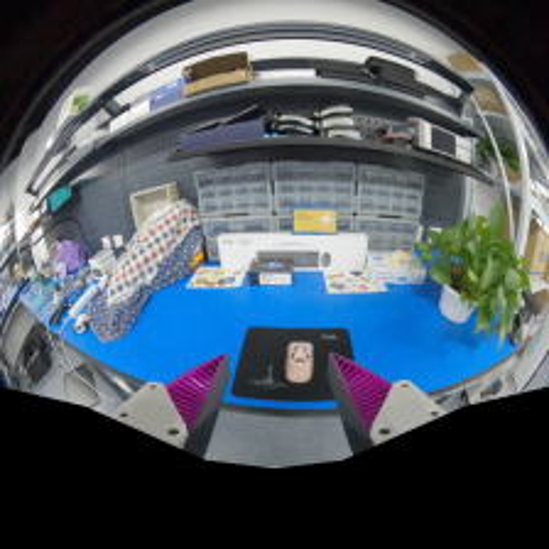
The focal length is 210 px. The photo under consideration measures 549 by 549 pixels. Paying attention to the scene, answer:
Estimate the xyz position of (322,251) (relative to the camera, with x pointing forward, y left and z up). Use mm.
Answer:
(736, -165, 79)

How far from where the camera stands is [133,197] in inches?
33.41

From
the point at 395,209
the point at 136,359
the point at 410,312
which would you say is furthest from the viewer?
the point at 395,209

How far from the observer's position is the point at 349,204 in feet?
2.306

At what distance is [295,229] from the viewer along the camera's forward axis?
707 mm

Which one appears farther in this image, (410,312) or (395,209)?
(395,209)

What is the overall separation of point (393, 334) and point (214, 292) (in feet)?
1.869

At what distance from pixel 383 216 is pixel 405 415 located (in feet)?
2.570

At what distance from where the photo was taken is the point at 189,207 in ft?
2.731

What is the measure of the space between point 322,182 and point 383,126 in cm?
41.4

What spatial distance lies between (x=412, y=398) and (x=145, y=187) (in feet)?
4.038

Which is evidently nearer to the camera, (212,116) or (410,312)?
(410,312)

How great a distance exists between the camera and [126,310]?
57.7 cm

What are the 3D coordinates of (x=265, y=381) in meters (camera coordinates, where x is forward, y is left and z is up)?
(0.408, 0.019, -0.223)

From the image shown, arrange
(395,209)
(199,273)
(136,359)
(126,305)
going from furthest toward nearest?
(199,273) → (395,209) → (126,305) → (136,359)

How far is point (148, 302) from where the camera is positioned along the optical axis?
67.4 cm

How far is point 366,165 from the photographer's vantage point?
61.9cm

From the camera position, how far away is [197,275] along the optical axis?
31.80 inches

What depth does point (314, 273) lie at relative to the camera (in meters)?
0.775

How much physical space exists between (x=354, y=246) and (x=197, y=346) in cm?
59.2

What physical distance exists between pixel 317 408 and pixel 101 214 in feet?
5.043

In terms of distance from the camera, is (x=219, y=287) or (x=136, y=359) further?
(x=219, y=287)

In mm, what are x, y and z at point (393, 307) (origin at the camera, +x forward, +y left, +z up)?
(576, -359, -103)
